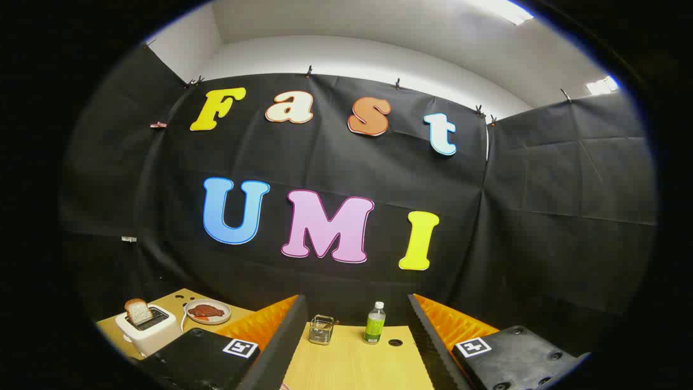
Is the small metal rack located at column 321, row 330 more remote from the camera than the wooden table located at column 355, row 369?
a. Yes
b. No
a
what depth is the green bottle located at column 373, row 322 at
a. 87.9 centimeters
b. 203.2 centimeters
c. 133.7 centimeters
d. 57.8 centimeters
d
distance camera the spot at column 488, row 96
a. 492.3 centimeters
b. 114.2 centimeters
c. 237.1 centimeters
b
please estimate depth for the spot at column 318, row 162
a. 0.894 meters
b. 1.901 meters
a
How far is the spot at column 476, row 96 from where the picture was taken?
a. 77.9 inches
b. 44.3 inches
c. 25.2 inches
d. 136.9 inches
b
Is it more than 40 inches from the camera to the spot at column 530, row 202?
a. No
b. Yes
a
